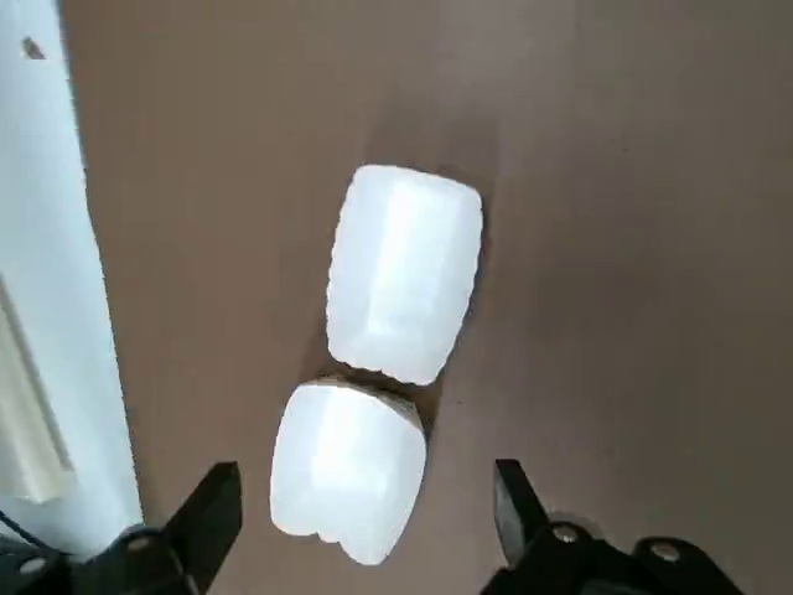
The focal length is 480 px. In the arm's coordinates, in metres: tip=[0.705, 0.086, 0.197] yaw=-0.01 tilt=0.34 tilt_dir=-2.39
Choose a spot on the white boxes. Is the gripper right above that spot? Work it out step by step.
White boxes: pixel (404, 273)
Spot straight below the gripper: (444, 309)
Offset right in the image ≈ -0.024 m
Offset up in the image ≈ 0.022 m
Image right, in the arm's axes = (cos(yaw), sin(yaw)) = (cos(-0.01), sin(-0.01)) = (1.000, -0.010)
Image up, in the arm's axes = (-sin(yaw), cos(yaw)) = (0.010, 1.000)
Move = offset right · image right + offset up · image up = -0.024 · (1.000, -0.010) + 0.022 · (0.010, 1.000) = (-0.024, 0.022) m
Goal = tip + move = (0.705, 0.086) + (-0.024, 0.022) = (0.681, 0.108) m
Length of the move = √((-0.024)² + 0.022²) = 0.033 m
Lined up (within 0.02 m)? 0.033 ≥ 0.02, so no
